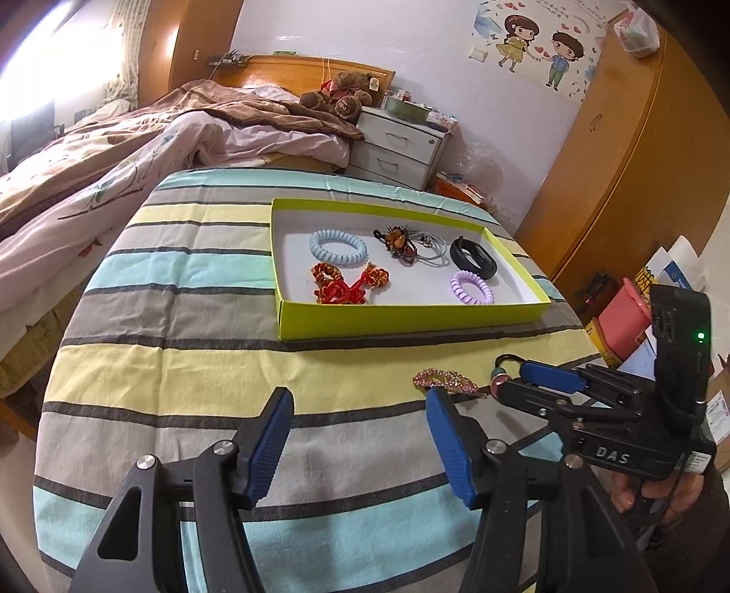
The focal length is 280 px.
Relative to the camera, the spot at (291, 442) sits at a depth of 14 cm.
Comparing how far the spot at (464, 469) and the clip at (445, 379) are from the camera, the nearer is the spot at (464, 469).
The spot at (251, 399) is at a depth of 15 cm.
